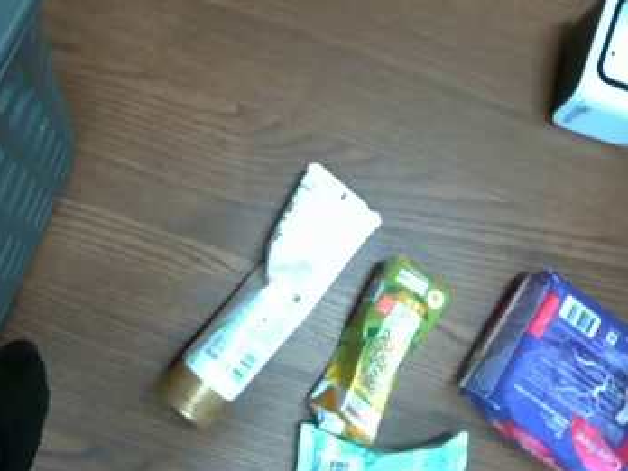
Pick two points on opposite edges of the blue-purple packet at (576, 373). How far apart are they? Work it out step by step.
Actual span ≈ 12.6 cm
Edges: (523, 449), (616, 318)
Span in the image = sqrt((616 - 523)^2 + (449 - 318)^2) = 161 px
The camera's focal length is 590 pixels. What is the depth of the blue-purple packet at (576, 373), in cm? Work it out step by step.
Distance from the camera = focal length * actual span / span in the image = 590 * 12.6 / 161 = 46.2 cm
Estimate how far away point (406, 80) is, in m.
0.548
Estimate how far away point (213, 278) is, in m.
0.468
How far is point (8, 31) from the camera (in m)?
0.211
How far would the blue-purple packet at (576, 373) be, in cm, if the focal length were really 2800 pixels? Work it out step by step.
Distance from the camera = focal length * actual span / span in the image = 2800 * 12.6 / 161 = 219.1 cm
